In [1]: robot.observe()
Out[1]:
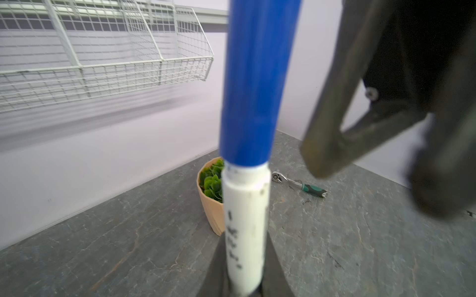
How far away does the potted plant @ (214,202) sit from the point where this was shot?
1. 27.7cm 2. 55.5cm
1.
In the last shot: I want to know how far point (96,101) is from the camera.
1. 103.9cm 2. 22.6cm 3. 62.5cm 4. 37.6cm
4.
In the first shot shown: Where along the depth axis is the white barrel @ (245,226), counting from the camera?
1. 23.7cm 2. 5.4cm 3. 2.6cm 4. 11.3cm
2.
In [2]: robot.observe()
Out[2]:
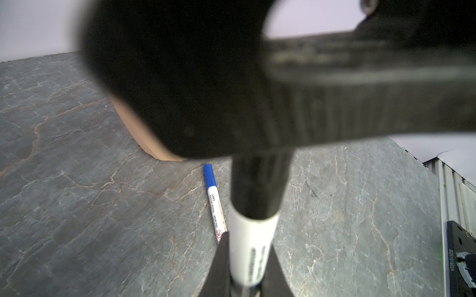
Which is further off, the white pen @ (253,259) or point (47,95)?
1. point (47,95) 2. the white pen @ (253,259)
1.
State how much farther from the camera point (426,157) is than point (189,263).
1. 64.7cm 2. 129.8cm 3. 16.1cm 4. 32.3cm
4.
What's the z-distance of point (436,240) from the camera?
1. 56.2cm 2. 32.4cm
2.
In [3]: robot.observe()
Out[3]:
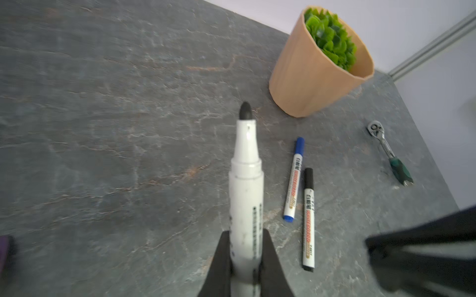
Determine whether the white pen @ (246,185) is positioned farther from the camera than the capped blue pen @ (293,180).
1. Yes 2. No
2.
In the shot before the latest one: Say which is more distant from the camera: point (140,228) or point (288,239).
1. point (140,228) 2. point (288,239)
2.
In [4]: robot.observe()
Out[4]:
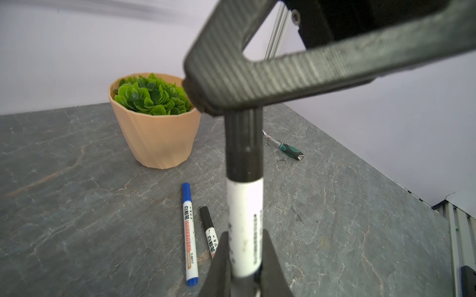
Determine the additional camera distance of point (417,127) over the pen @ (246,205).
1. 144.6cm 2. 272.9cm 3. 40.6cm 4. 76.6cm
3.
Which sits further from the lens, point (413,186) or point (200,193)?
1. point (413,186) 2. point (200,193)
1.
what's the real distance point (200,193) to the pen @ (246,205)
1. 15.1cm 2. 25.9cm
2.
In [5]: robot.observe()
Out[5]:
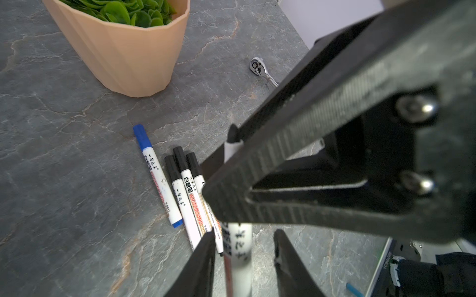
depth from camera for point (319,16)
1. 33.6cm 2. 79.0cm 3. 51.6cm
3.
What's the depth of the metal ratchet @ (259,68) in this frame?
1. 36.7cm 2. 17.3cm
1.
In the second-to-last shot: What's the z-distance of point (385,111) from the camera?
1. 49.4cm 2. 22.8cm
1.
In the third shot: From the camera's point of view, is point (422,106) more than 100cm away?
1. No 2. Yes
1.
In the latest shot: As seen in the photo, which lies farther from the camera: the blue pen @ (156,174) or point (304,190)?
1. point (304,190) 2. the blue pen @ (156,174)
2.
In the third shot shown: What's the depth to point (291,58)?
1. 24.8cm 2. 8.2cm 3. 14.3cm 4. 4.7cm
1.
